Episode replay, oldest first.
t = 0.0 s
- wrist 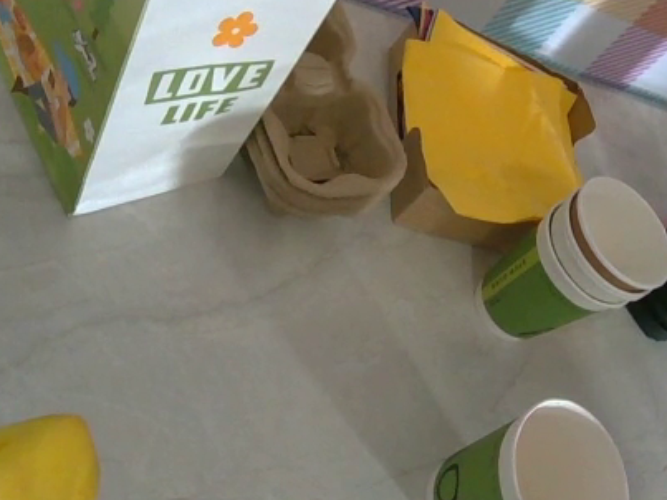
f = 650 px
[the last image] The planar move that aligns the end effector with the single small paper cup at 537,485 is 8.0 cm to the right and 24.8 cm down.
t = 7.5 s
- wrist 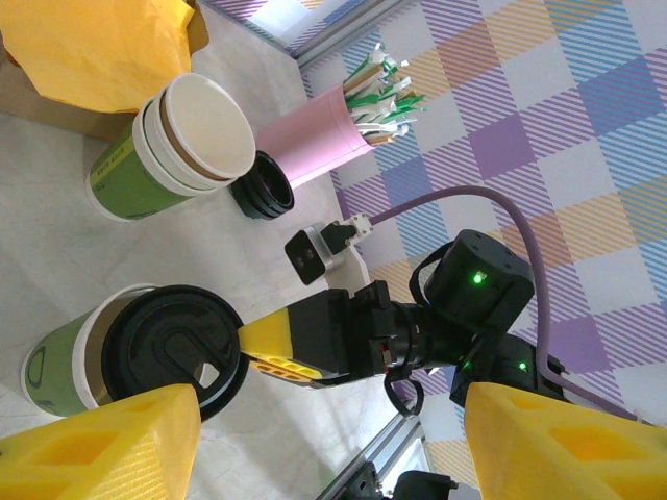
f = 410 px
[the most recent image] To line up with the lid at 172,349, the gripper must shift left.
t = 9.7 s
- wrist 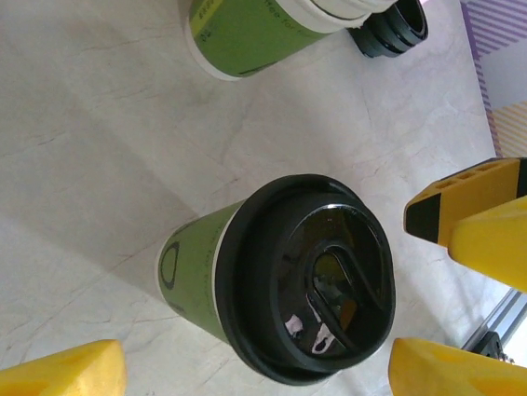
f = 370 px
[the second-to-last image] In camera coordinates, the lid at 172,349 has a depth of 25.3 cm.
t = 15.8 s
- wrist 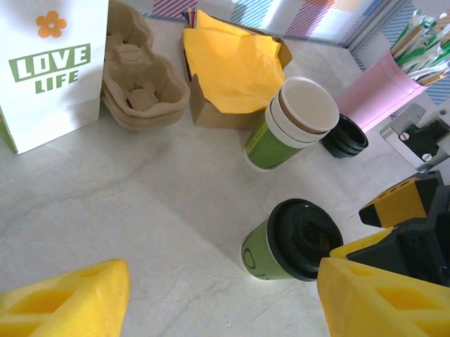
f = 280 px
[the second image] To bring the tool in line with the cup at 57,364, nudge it left.
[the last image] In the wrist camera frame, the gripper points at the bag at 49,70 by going up.
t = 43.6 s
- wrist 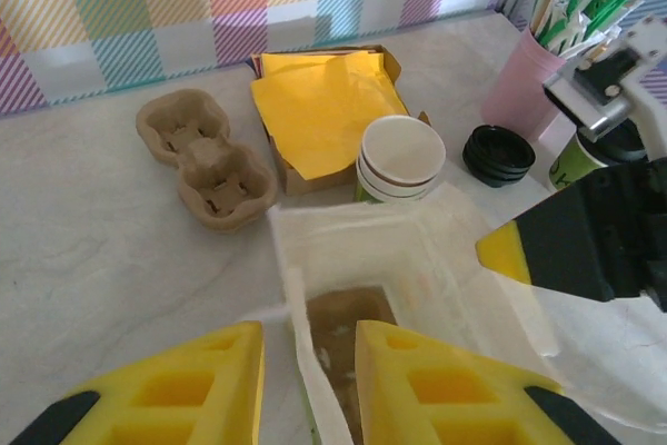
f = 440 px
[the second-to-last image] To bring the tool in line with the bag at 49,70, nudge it left.
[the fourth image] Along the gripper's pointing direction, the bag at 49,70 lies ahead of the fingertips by 21.2 cm.
